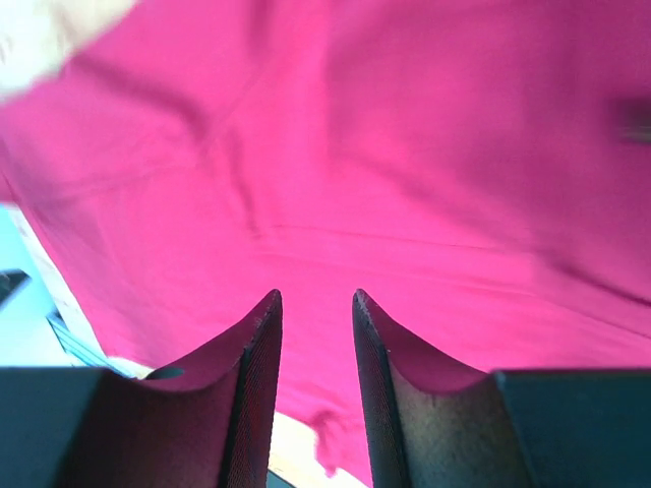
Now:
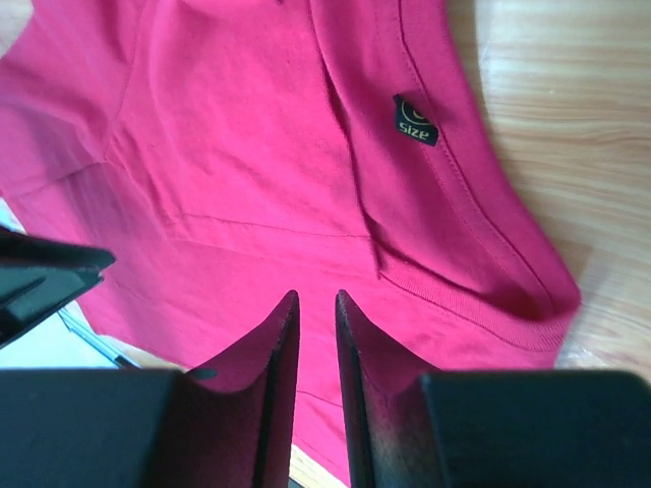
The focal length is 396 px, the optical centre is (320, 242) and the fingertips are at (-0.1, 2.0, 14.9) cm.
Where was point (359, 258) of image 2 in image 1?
[520, 274]
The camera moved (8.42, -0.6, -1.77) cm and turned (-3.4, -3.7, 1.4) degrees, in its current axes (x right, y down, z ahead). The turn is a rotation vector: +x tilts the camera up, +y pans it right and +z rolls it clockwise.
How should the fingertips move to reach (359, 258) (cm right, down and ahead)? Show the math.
In image 1: (520, 274)
Lens distortion: small
Without the rotation = (520, 274) rotated by (3.4, 3.7, -1.4) degrees = (553, 246)
Parallax in x = 553 − 359 = 194 px
Pixels from centre = 553 − 320 = 233 px
Depth = (focal length × move right − pixels from centre × move ahead) / parallax = (396 × 8.42 − 233 × (-1.77)) / 194 = (3334.32 − (-412.41)) / 194 = 3746.73 / 194 = 19.3 cm
Right of the camera = (x − centre x) × depth / focal length = (359 − 320) × 19.3 / 396 = 1.9 cm
Down from the camera = (y − centre y) × depth / focal length = (258 − 242) × 19.3 / 396 = 0.8 cm
From the fingertips = (right, down, depth) − fingertips = (1.9, 0.8, 19.3) − (-0.1, 2.0, 14.9) = (2.0, -1.2, 4.4) cm
Is that point where the fingertips would close? no
